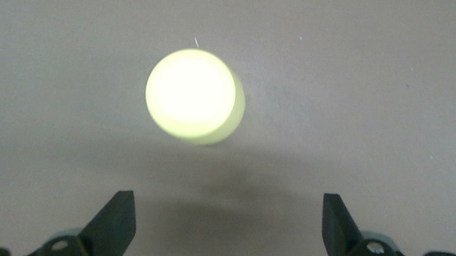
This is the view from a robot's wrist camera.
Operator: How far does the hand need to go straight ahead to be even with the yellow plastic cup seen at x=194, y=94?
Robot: approximately 4.3cm
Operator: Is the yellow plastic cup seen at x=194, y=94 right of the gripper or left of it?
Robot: left
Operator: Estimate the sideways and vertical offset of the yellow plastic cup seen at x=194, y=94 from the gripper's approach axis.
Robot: 2.5cm left, 4.9cm up
